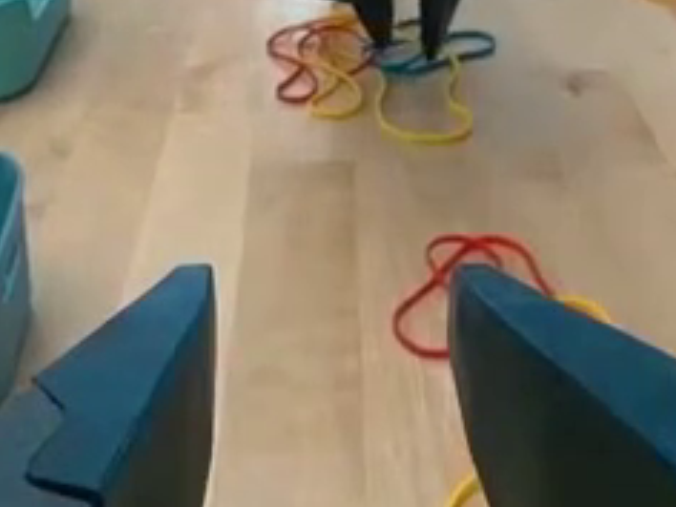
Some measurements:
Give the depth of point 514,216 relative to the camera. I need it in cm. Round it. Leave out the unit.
40

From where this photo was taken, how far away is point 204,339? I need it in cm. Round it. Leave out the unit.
9

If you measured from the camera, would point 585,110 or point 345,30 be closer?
point 585,110

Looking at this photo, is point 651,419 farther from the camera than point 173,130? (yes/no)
no

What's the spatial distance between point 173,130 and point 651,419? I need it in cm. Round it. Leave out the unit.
41

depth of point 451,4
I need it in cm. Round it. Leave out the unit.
45

